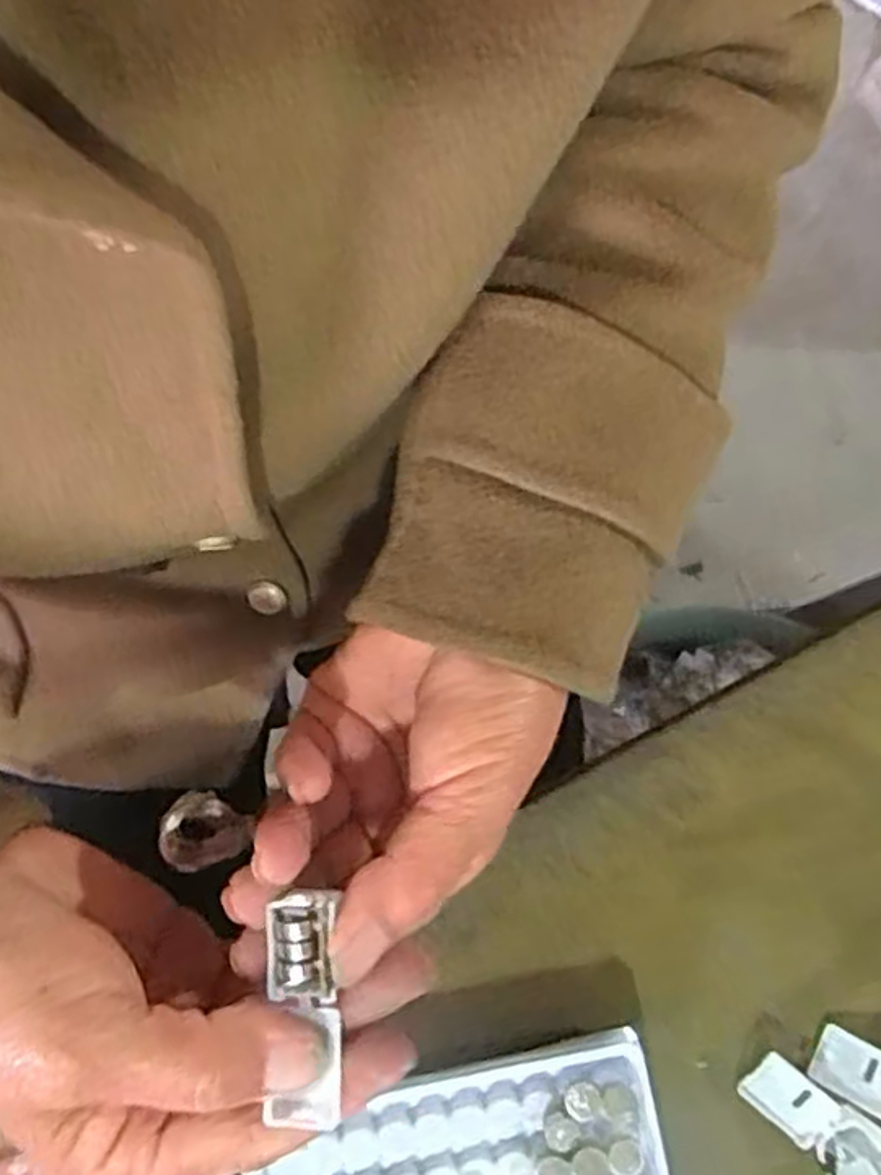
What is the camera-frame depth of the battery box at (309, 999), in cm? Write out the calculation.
Edge pixels: (303, 887), (302, 1130)
Real size across the view ≈ 6.1 cm
Size in the image = sqrt((303 - 302)^2 + (1130 - 887)^2) = 243 px
Focal length ≈ 910 px
Depth = focal length * real size / size in the image = 910 * 6.1 / 243 = 22.8 cm
